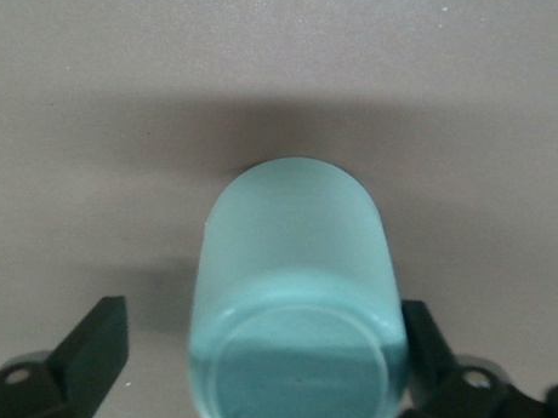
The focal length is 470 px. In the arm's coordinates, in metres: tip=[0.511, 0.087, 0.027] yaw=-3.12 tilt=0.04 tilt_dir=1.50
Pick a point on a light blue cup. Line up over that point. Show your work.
Light blue cup: at (297, 345)
Going straight down, the gripper lands at: (268, 311)
Offset right in the picture ≈ 0.010 m
Offset up in the picture ≈ 0.021 m (measured in the arm's xy plane; from this camera angle, the point appears below the landing spot)
Picture right, in the arm's axes = (cos(yaw), sin(yaw)) = (cos(-3.12), sin(-3.12)) = (-1.000, -0.022)
Picture up, in the arm's axes = (-sin(yaw), cos(yaw)) = (0.022, -1.000)
Move = offset right × picture right + offset up × picture up = 0.010 × (-1.000, -0.022) + 0.021 × (0.022, -1.000) = (-0.010, -0.021) m
Target = tip + move = (0.511, 0.087) + (-0.010, -0.021) = (0.501, 0.066) m
Distance to move = √((-0.010)² + (-0.021)²) = 0.023 m
Lined up before the move (within 0.02 m)? 0.023 ≥ 0.02, so no
